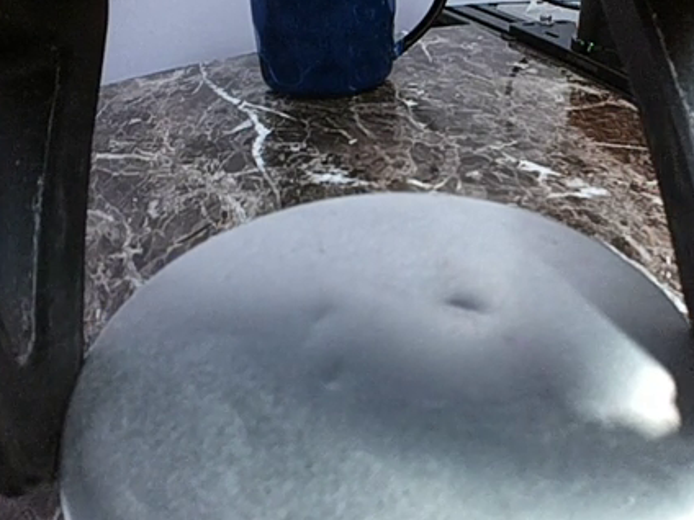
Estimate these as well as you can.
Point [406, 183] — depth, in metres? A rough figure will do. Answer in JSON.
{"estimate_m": 0.23}
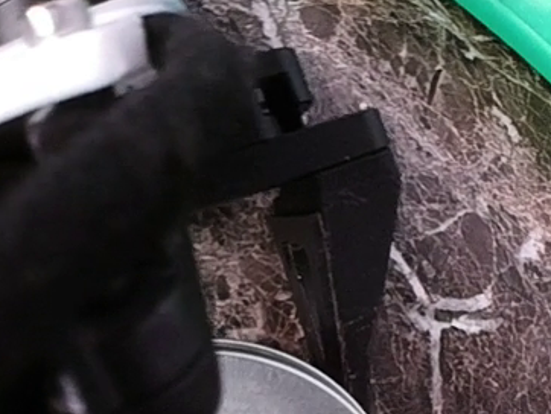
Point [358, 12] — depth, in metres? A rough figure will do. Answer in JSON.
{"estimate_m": 0.19}
